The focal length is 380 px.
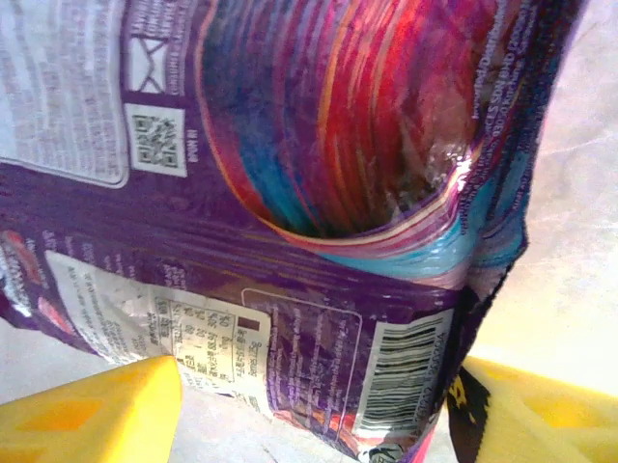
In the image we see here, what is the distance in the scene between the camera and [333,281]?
70mm

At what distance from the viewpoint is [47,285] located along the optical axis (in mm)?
102

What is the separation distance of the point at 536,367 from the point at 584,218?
41 millimetres

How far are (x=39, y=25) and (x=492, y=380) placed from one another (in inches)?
4.35

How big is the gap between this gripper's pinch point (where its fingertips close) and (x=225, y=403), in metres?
0.064

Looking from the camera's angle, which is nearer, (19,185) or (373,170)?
(373,170)

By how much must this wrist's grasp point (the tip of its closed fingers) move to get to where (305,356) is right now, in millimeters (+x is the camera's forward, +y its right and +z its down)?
(-13, -1, -9)

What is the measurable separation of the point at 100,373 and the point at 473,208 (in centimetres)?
8.1

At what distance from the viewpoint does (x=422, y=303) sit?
0.228 feet

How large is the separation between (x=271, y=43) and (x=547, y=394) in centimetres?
7.8

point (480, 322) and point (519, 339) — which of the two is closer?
point (480, 322)

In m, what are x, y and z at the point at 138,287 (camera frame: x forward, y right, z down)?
(0.086, -0.038, 0.013)

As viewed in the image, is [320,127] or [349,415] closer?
[320,127]

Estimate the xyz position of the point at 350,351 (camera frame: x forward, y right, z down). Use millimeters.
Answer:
(76, 9, 24)

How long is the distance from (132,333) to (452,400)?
79 millimetres

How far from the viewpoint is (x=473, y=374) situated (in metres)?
0.077

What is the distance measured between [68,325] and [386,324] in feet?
0.316

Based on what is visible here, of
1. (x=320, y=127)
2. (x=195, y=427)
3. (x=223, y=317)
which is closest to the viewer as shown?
(x=320, y=127)

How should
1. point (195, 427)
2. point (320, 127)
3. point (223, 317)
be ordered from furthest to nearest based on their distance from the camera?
point (195, 427) → point (223, 317) → point (320, 127)

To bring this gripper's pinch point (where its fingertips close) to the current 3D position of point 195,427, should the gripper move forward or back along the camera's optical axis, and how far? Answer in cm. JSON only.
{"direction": "forward", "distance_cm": 6.0}

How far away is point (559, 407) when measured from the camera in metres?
0.069

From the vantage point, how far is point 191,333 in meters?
0.087

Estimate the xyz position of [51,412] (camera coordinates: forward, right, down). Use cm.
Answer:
(6.8, -4.6, 3.3)

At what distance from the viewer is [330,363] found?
0.079 m

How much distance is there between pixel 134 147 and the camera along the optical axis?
0.071m

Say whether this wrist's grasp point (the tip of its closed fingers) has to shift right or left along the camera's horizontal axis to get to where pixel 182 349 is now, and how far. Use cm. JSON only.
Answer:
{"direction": "left", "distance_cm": 3.1}

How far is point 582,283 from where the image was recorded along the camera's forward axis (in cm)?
8.5
